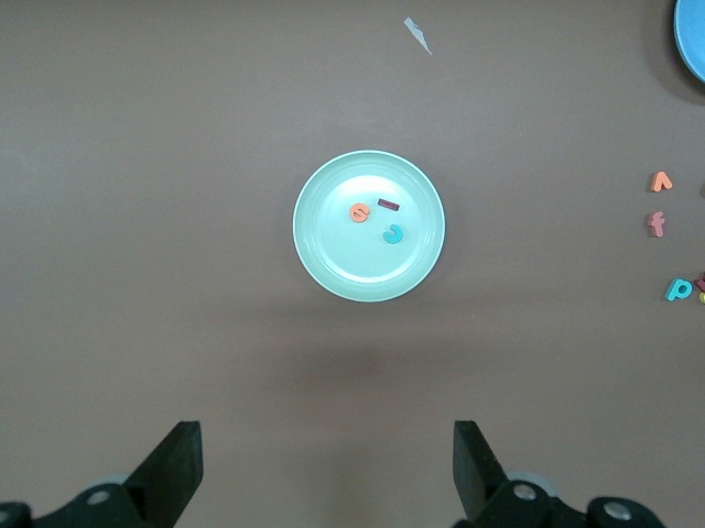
The left/right gap between the gripper fingers and the green plate seen at (x=368, y=257) measures 1.0 inches right.
